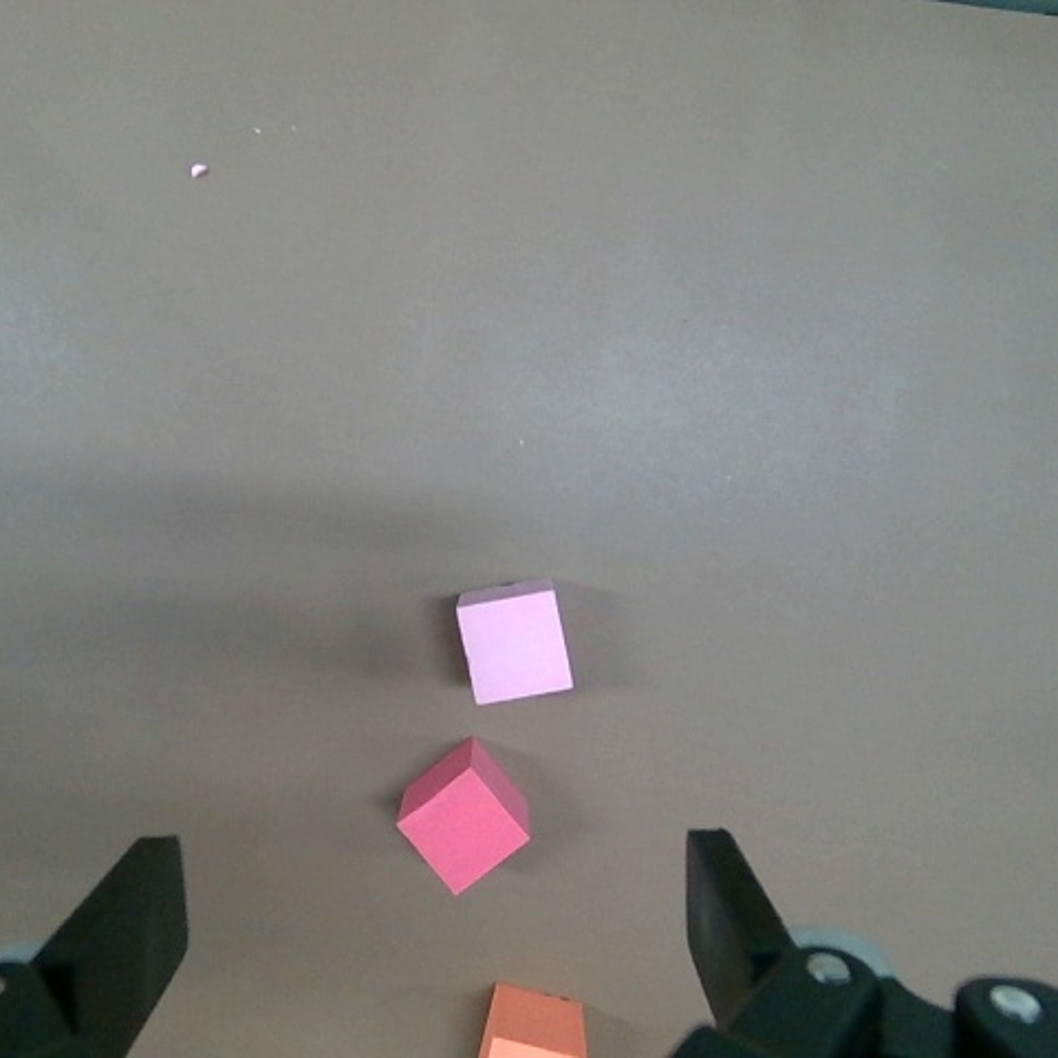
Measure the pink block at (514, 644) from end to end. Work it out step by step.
Real span ≈ 6.6 cm
Edges: (503, 587), (524, 695)
Apparent span = √((524 - 503)² + (695 - 587)²) = 110 px
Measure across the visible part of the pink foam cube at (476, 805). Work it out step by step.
Real span ≈ 6.9 cm
Edges: (421, 852), (508, 780)
Apparent span = √((508 - 421)² + (852 - 780)²) = 113 px
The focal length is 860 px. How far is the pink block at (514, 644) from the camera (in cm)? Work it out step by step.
Depth = focal length × real span / apparent span = 860 × 6.6 / 110 = 51.6 cm
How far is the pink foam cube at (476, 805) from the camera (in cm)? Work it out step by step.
Depth = focal length × real span / apparent span = 860 × 6.9 / 113 = 52.5 cm
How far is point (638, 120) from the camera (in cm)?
53.1
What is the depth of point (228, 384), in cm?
55.6
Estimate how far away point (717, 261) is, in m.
0.54
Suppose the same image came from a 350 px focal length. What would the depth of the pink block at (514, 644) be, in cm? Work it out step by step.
Depth = focal length × real span / apparent span = 350 × 6.6 / 110 = 21.0 cm
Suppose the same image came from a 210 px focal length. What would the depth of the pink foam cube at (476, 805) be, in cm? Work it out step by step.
Depth = focal length × real span / apparent span = 210 × 6.9 / 113 = 12.8 cm
